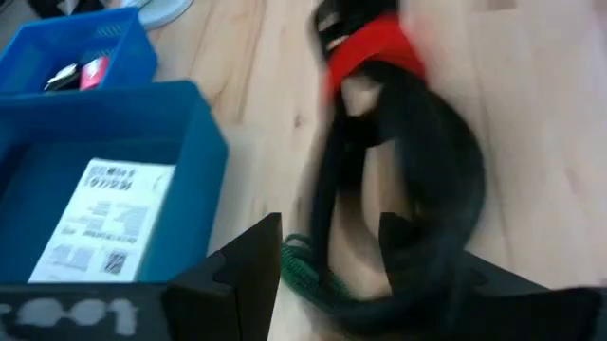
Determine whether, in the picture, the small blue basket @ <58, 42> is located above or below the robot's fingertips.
above

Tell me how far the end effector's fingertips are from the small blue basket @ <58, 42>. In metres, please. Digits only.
0.399

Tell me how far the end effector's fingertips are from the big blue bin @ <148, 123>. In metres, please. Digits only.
0.224

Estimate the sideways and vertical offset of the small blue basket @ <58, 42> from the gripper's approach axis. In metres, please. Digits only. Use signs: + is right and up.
-0.285, 0.077

